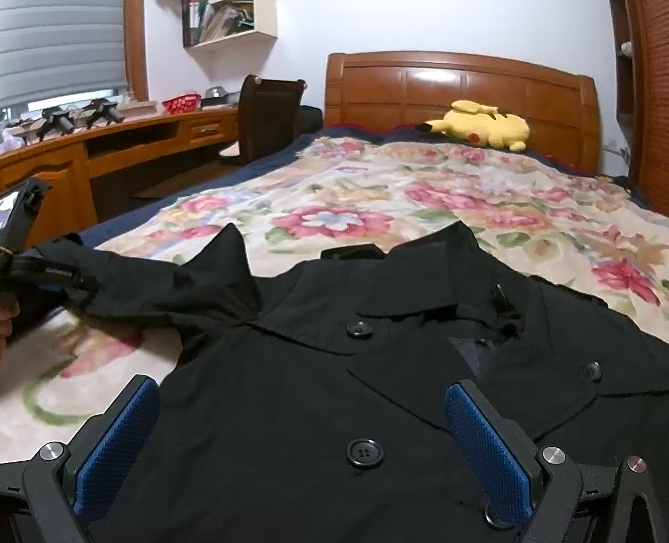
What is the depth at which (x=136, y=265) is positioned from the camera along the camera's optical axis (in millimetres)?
389

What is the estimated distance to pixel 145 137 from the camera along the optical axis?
1230mm

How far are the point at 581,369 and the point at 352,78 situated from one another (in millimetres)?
1781

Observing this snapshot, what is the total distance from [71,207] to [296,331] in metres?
1.099

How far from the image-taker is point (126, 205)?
1228 millimetres

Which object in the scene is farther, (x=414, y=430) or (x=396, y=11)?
(x=396, y=11)

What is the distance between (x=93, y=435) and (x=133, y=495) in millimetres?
120

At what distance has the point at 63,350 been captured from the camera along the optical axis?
273 millimetres

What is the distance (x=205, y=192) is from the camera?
2.721 ft

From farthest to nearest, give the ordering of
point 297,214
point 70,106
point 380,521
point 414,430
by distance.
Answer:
point 70,106 > point 297,214 > point 414,430 > point 380,521

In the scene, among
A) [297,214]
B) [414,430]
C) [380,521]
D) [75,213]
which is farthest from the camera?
[75,213]

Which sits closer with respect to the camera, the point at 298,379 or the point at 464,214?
the point at 298,379

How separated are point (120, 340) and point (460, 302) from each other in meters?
0.353

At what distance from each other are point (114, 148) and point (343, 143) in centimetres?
96.3

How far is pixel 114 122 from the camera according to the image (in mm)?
1123

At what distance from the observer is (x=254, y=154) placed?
122.5 cm

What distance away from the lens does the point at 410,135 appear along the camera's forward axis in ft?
4.569

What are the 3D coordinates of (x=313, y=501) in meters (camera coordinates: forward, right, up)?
(0.161, -0.009, -0.127)

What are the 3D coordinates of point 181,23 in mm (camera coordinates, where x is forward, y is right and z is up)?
(1555, -888, 1539)

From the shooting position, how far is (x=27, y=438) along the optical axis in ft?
0.547

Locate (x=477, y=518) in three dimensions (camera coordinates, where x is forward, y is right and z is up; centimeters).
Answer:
(14.6, 8.5, -13.7)

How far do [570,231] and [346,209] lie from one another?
0.476 metres

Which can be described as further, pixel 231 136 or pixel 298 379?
pixel 231 136
